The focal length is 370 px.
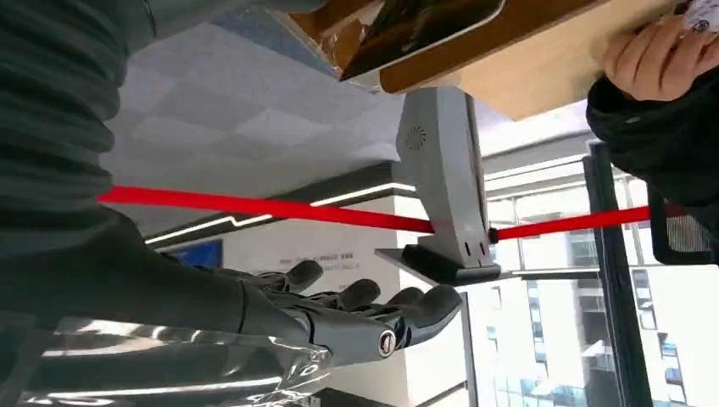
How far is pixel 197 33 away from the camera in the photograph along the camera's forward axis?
4.981 ft

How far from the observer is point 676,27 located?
33.8 cm

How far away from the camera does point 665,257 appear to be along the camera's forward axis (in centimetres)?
81.0
